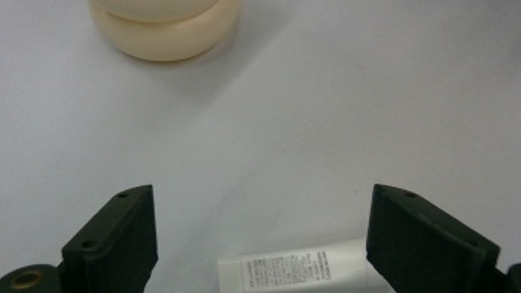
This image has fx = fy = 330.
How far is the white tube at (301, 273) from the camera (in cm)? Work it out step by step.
Physical span ≈ 2.0 cm
Edges: (299, 250), (303, 291)
Span in pixels = √((303 - 299)² + (291 - 250)²) = 41 px
Depth = focal length · physical span / span in pixels = 330 · 2.0 / 41 = 16.1 cm
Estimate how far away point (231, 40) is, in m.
0.247
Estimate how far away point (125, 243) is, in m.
0.078
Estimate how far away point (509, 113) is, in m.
0.223
